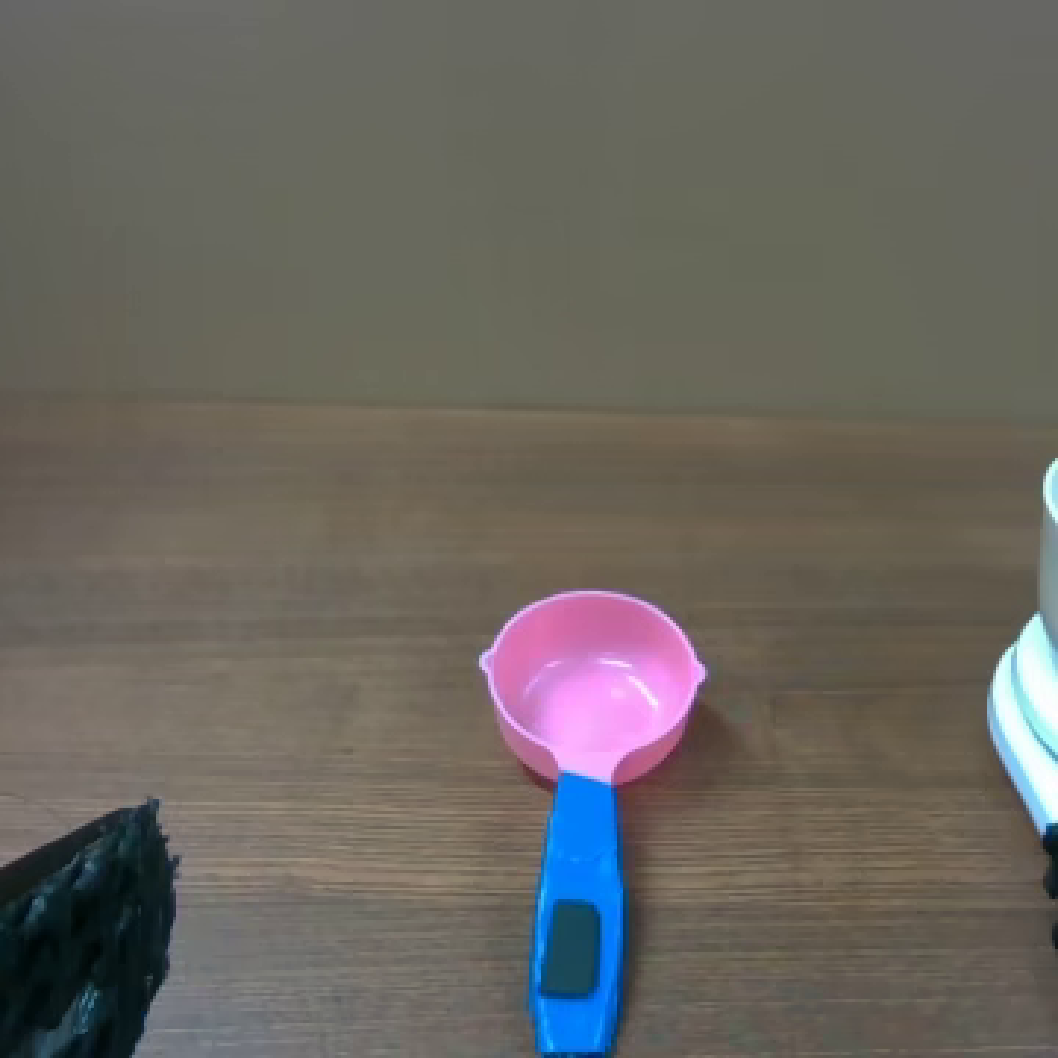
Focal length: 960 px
**Question:** Set the gripper width for the pink scoop at (592, 665): how wide is it? Answer in a sentence.
**Answer:** I'd put it at 75 mm.

**Question:** Roughly how far is the blue handle at (580, 886) from the pink scoop at (592, 665) in the actual scene? Answer in a sentence.
**Answer:** That's roughly 108 mm.

